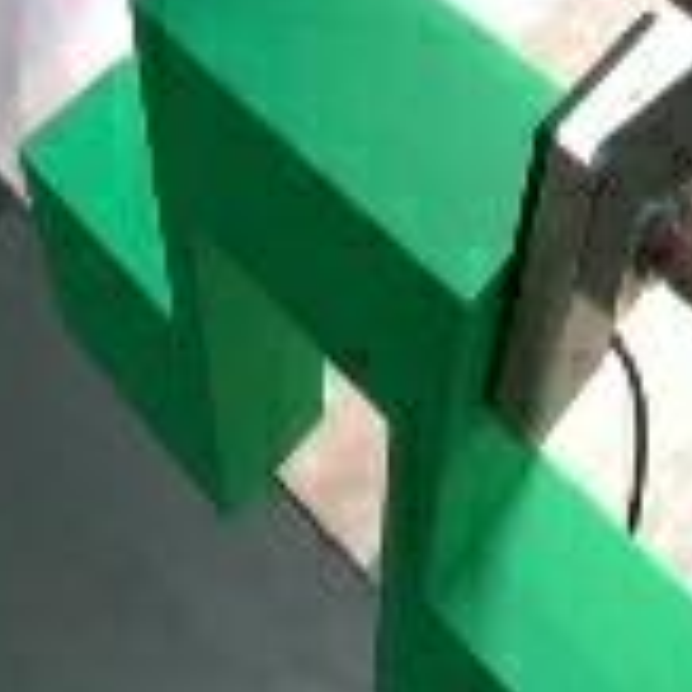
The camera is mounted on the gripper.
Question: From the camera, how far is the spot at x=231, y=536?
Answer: Depth: 53.6 cm.

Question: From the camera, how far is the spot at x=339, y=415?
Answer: Depth: 61.8 cm.

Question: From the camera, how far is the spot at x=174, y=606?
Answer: Depth: 51.1 cm.

